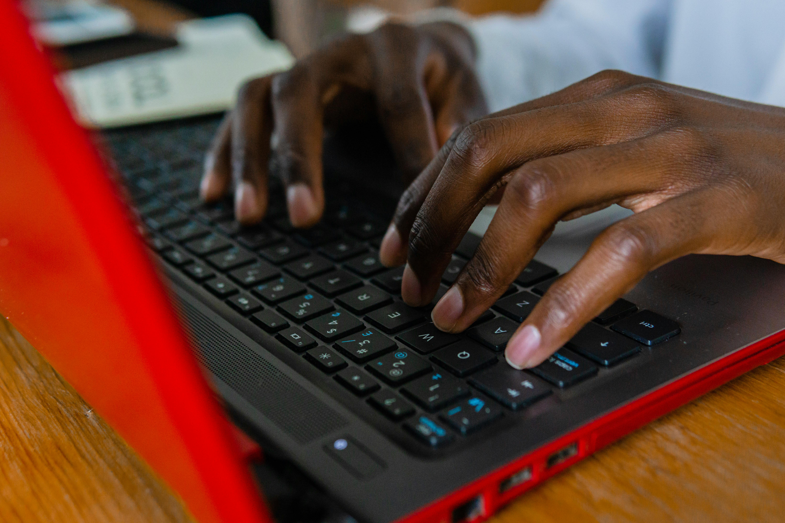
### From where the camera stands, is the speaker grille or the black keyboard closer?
speaker grille

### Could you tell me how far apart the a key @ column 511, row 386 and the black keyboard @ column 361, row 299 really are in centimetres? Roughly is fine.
9

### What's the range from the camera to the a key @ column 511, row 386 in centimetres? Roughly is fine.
32

